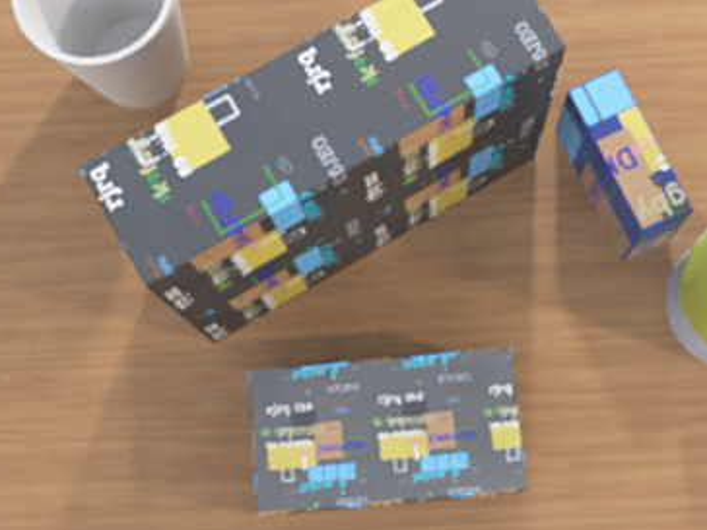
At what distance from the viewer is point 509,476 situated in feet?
1.990

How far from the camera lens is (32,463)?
69.9cm

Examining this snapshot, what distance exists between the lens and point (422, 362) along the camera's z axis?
2.034ft

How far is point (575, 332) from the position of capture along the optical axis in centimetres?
69.4

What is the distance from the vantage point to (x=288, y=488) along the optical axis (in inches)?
24.10

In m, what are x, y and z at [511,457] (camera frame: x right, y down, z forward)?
(0.076, 0.092, 0.608)

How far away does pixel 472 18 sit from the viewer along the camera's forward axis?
0.550 metres

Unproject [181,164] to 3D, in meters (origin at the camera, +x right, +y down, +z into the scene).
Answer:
(-0.073, -0.043, 0.545)

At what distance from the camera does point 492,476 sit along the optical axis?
607 mm

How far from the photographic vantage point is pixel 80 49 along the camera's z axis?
71.8cm

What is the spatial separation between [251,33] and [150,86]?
0.251 feet

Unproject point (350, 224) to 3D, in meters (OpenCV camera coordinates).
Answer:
(-0.001, -0.020, 0.626)

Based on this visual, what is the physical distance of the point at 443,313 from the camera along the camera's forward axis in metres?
0.701
